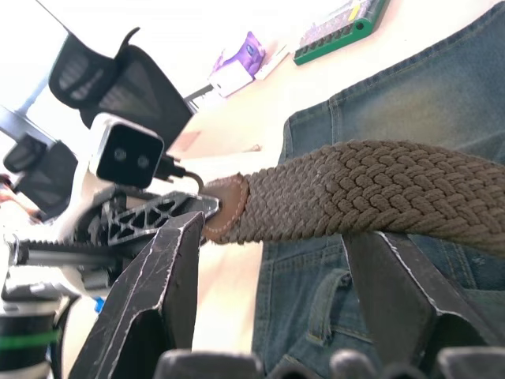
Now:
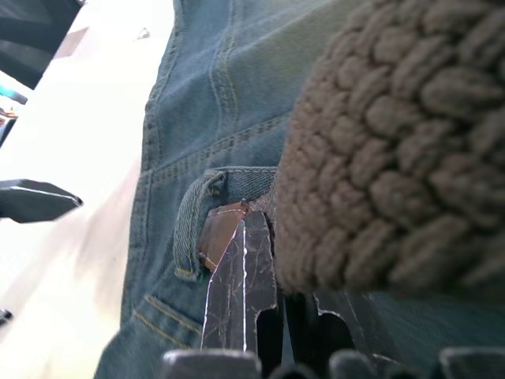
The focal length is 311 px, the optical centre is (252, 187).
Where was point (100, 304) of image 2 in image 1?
hidden
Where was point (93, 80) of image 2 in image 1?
[208, 176]
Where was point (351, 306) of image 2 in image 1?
on the gripper
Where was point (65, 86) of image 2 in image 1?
hidden
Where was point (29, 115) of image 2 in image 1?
hidden
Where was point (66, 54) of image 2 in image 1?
[181, 149]
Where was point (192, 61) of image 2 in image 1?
hidden
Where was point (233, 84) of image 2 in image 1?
hidden
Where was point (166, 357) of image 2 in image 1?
on the gripper
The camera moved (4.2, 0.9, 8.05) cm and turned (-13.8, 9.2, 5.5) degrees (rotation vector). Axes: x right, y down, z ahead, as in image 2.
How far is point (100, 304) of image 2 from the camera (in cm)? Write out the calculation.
In image 1: hidden, so can't triangulate
Depth by eye ≈ 20.2 cm
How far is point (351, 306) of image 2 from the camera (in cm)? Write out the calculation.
In image 1: it moves with the camera, so can't triangulate
Depth by eye ≈ 6.4 cm
